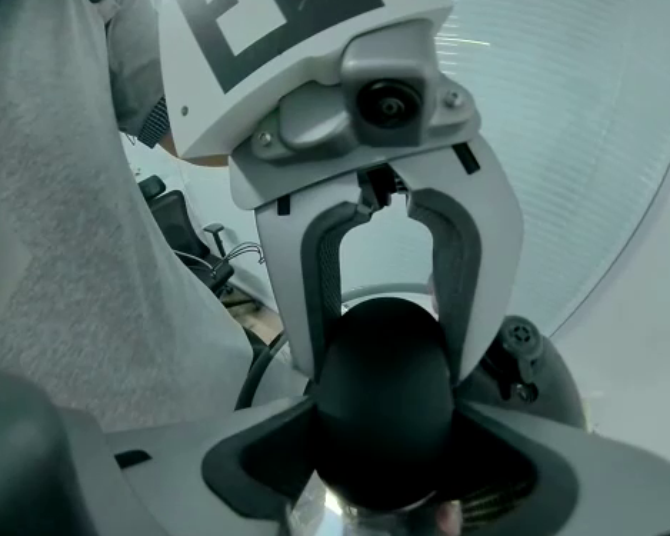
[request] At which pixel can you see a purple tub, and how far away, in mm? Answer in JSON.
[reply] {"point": null, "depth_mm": null}
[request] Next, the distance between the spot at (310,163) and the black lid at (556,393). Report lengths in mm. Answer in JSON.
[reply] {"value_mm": 158}
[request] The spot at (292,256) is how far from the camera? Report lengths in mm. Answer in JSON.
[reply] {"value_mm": 90}
